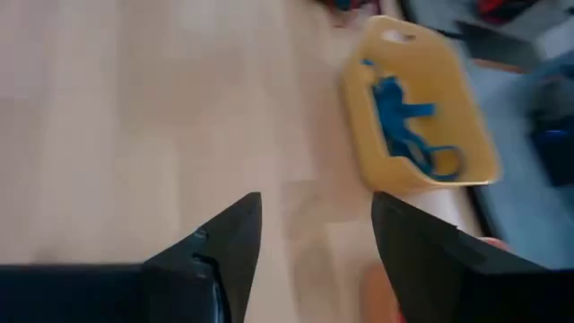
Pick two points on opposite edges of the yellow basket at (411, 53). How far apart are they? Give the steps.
Actual size ≈ 15.4 cm
Edges: (350, 118), (469, 91)
Size in pixels = sqrt((469 - 350)^2 + (118 - 91)^2) = 122 px
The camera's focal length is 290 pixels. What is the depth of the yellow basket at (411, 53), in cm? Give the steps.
Distance = focal length * actual size / size in pixels = 290 * 15.4 / 122 = 36.6 cm
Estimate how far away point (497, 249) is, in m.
0.064
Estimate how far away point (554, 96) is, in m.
2.546
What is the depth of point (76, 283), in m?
0.035
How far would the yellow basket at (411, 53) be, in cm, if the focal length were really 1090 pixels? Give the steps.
Distance = focal length * actual size / size in pixels = 1090 * 15.4 / 122 = 137.6 cm
